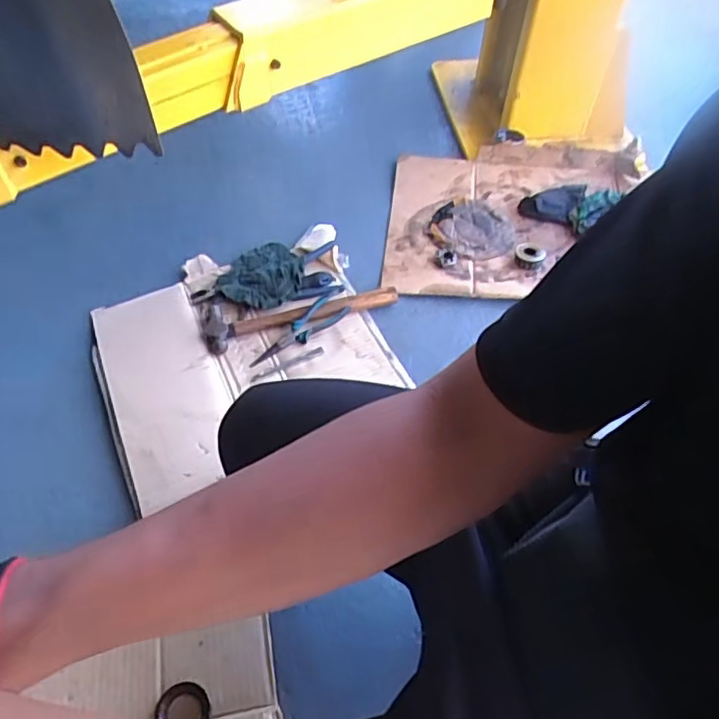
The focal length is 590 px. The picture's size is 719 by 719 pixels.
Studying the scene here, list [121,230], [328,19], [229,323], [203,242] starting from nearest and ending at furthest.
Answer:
[328,19] < [229,323] < [121,230] < [203,242]

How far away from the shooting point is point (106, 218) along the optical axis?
1.459 metres

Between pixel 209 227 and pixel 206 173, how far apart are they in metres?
0.181

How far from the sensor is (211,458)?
0.870 metres

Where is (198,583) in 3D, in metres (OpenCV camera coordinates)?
(-0.079, 0.110, 0.289)

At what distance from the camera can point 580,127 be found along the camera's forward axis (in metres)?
1.469

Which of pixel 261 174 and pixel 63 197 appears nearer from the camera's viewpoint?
pixel 63 197

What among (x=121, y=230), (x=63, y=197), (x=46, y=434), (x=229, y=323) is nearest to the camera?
(x=229, y=323)

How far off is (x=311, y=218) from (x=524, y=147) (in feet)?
2.268

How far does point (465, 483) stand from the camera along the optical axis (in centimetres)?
32.7

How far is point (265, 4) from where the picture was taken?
2.897 feet

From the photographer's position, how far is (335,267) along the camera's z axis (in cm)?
114.6

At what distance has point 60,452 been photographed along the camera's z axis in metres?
1.098

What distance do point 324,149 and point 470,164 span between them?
1.637 ft

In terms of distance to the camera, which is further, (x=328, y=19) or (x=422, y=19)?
(x=422, y=19)

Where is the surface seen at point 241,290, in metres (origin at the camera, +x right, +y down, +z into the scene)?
(-0.213, -0.125, 1.061)

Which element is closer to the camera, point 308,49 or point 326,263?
point 308,49

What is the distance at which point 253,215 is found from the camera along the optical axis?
65.99 inches

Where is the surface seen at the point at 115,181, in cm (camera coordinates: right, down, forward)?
(-56.8, -41.6, 137.4)

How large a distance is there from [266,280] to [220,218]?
2.070ft

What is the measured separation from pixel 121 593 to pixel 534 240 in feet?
3.617

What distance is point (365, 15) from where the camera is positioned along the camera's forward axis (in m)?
0.946

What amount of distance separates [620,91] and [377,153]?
2.281ft
